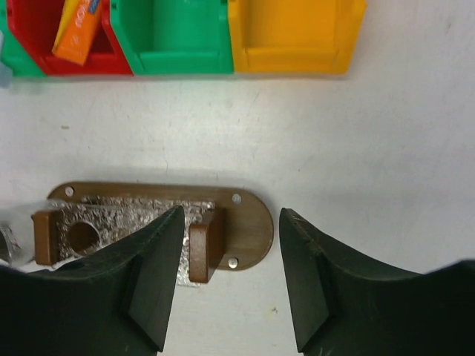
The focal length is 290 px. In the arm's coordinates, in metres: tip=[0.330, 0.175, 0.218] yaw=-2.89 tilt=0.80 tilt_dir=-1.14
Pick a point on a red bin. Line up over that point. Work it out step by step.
Red bin: at (33, 18)
Going straight down, the gripper lands at: (264, 177)
Offset right in the picture ≈ -0.265 m
Offset up in the picture ≈ 0.186 m
Picture right, in the arm's axes = (cos(yaw), sin(yaw)) = (cos(-2.89), sin(-2.89)) = (-0.969, -0.249)
Picture up, in the arm's axes = (-sin(yaw), cos(yaw)) = (0.249, -0.969)
Move = offset right * picture right + offset up * picture up = -0.265 * (-0.969, -0.249) + 0.186 * (0.249, -0.969) = (0.303, -0.114) m
Goal = tip + move = (0.330, 0.175) + (0.303, -0.114) = (0.633, 0.061) m
Length of the move = sqrt(0.303^2 + (-0.114)^2) = 0.324 m
Lined up before the move (within 0.02 m)? 0.324 >= 0.02, so no
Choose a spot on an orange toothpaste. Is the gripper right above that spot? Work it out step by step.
Orange toothpaste: at (73, 48)
Going straight down, the gripper lands at: (264, 177)
Offset right in the picture ≈ -0.218 m
Offset up in the picture ≈ 0.151 m
Picture right, in the arm's axes = (cos(yaw), sin(yaw)) = (cos(-2.89), sin(-2.89)) = (-0.969, -0.249)
Picture up, in the arm's axes = (-sin(yaw), cos(yaw)) = (0.249, -0.969)
Move = offset right * picture right + offset up * picture up = -0.218 * (-0.969, -0.249) + 0.151 * (0.249, -0.969) = (0.249, -0.092) m
Goal = tip + move = (0.330, 0.175) + (0.249, -0.092) = (0.579, 0.083) m
Length of the move = sqrt(0.249^2 + (-0.092)^2) = 0.265 m
Lined up (within 0.02 m)? 0.265 >= 0.02, so no
